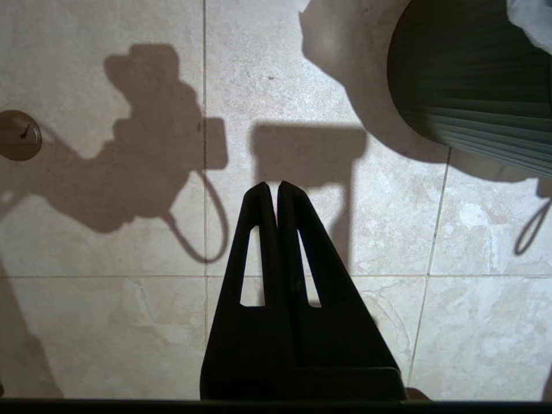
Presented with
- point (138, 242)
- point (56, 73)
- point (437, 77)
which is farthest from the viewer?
point (138, 242)

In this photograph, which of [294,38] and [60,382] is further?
[60,382]

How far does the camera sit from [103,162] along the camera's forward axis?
0.434 metres

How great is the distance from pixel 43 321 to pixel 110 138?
10.75 inches

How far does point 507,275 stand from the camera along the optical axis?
1.803 feet

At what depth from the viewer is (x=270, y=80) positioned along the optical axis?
17.23 inches

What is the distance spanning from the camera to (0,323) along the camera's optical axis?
1.544 ft

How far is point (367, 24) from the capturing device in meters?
0.436

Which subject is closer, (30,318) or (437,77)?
(437,77)

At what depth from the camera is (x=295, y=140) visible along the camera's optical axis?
0.460m

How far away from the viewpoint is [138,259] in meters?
0.472

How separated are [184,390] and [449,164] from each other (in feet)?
1.582

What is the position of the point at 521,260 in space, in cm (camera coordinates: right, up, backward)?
(33.6, -7.4, -54.5)

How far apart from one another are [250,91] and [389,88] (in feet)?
0.541

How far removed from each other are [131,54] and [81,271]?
0.917 feet

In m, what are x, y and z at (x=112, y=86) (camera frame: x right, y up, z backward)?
(-0.188, 0.139, -0.413)

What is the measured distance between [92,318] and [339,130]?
409 mm

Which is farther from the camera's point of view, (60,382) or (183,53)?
(60,382)

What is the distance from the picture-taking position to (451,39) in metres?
0.331

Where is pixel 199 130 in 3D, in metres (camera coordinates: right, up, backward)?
(-0.093, 0.092, -0.440)

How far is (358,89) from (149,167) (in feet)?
0.877

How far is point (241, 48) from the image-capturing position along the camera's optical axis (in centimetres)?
42.4

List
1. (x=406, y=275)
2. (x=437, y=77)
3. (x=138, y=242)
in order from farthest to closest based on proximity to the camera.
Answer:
(x=406, y=275) → (x=138, y=242) → (x=437, y=77)
